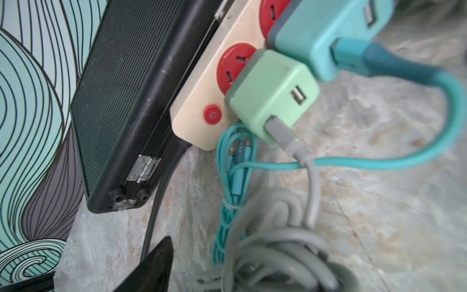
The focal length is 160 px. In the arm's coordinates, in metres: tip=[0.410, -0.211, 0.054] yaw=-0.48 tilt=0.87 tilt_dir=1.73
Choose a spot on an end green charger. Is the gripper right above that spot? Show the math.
End green charger: at (273, 93)
Going straight down, the gripper lands at: (262, 225)
Offset right in the picture: about 0.032 m
Offset up in the picture: about 0.075 m
Picture right, in the arm's axes = (cos(yaw), sin(yaw)) = (cos(-0.48), sin(-0.48)) = (0.887, -0.462)
Picture up, in the arm's axes = (-sin(yaw), cos(yaw)) = (0.462, 0.887)
Move = offset right * picture right + offset up * picture up = 0.032 * (0.887, -0.462) + 0.075 * (0.462, 0.887) = (0.063, 0.052) m
Target = tip + move = (0.410, -0.211) + (0.063, 0.052) = (0.473, -0.159) m
Distance to move = sqrt(0.063^2 + 0.052^2) = 0.082 m
Lined up (within 0.02 m)? 0.082 >= 0.02, so no
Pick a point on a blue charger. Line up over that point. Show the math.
Blue charger: at (328, 33)
Going straight down, the gripper lands at: (262, 225)
Offset right in the picture: about 0.060 m
Offset up in the picture: about 0.095 m
Picture right, in the arm's axes = (cos(yaw), sin(yaw)) = (cos(-0.48), sin(-0.48)) = (0.887, -0.462)
Picture up, in the arm's axes = (-sin(yaw), cos(yaw)) = (0.462, 0.887)
Move = offset right * picture right + offset up * picture up = 0.060 * (0.887, -0.462) + 0.095 * (0.462, 0.887) = (0.097, 0.057) m
Target = tip + move = (0.410, -0.211) + (0.097, 0.057) = (0.507, -0.154) m
Distance to move = sqrt(0.097^2 + 0.057^2) = 0.113 m
Lined up already (within 0.02 m)? 0.113 >= 0.02, so no
